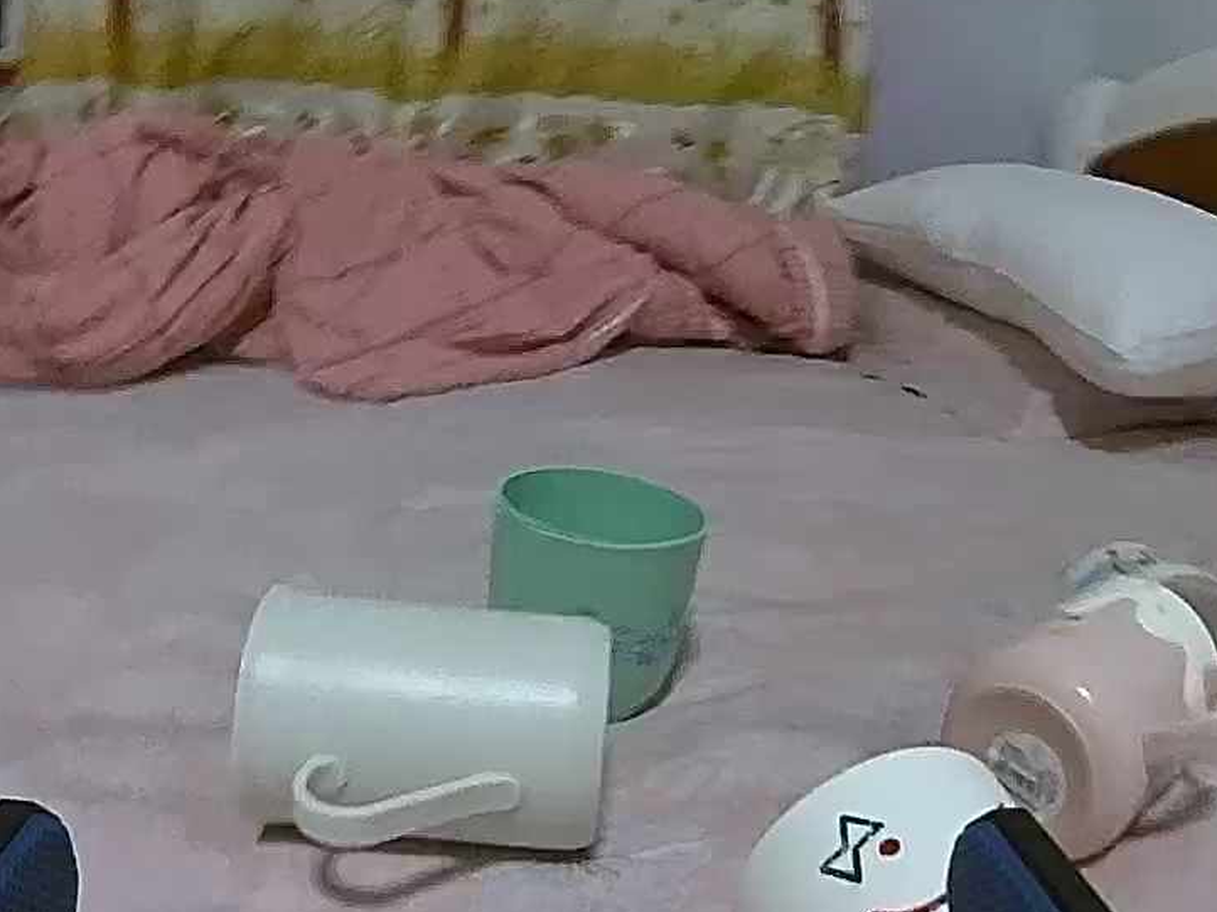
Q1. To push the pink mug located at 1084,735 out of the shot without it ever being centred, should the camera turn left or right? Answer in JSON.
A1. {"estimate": "left"}

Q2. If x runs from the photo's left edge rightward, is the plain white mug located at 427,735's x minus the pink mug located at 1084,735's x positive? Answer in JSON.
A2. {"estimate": "no"}

